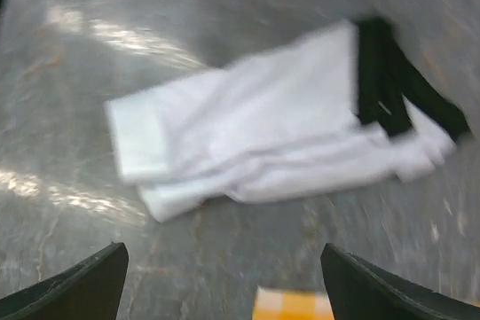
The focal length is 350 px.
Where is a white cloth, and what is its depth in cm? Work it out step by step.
Location: (262, 129)
Edge pixels: (251, 56), (299, 196)
Size in pixels = √((299 − 251)² + (196 − 56)²) = 148 px
True size ≈ 10.4 cm
Depth = focal length × true size / size in pixels = 350 × 10.4 / 148 = 24.6 cm
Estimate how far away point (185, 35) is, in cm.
24.3
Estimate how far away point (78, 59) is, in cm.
23.8
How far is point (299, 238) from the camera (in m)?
0.266
